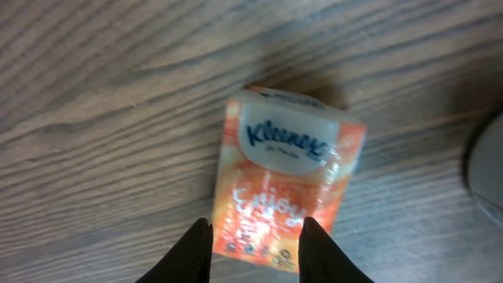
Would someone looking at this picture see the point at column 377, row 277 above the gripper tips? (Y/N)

N.

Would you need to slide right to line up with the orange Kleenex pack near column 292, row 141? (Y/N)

Y.

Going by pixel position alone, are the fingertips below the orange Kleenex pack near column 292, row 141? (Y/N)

Y.

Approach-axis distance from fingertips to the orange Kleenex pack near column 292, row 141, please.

The orange Kleenex pack near column 292, row 141 is 0.4 in ahead.

